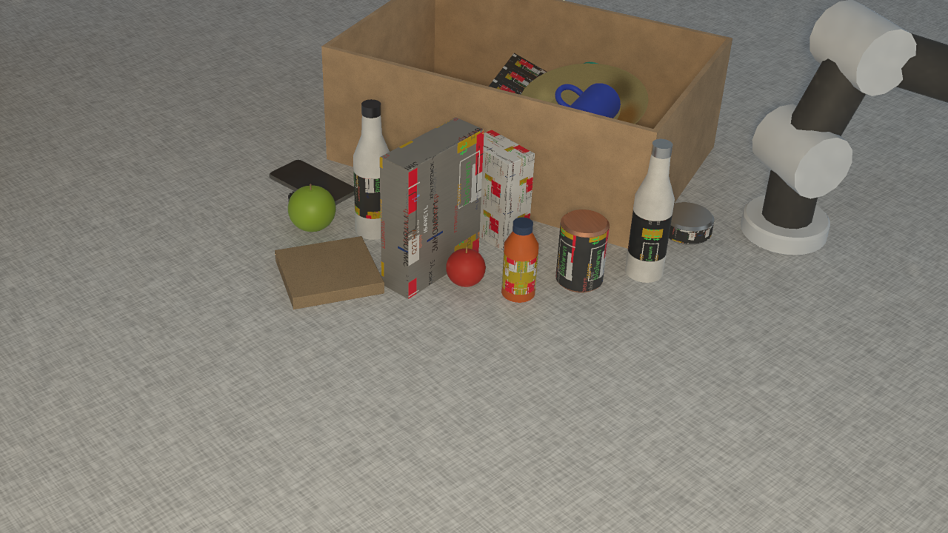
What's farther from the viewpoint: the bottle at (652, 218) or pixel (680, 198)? Pixel (680, 198)
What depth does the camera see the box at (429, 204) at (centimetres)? 171 cm
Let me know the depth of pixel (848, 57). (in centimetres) 175 cm
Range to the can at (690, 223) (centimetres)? 191 cm
